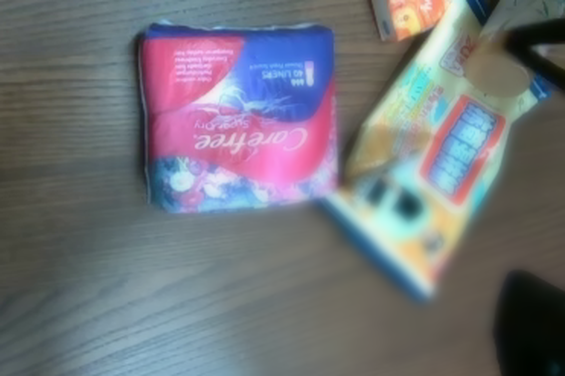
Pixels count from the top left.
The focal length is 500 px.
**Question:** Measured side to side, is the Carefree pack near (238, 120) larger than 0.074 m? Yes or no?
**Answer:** yes

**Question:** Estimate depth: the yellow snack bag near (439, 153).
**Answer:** Close to 0.391 m.

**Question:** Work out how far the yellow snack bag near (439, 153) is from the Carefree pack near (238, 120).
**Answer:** It's about 0.178 m.

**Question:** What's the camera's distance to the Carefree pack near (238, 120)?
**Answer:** That's 0.319 m.

